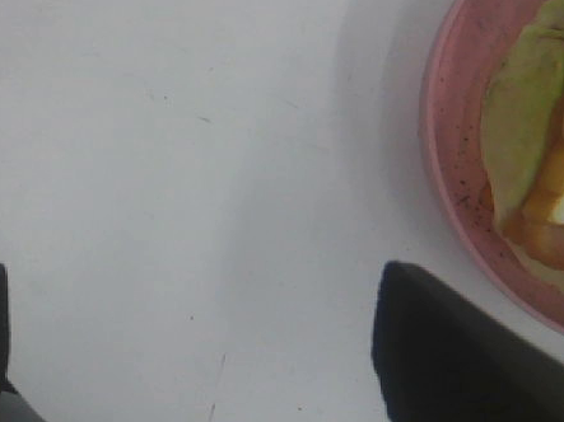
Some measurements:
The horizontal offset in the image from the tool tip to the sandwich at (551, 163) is 15.5 centimeters to the right.
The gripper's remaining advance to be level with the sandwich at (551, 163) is 14.7 centimeters.
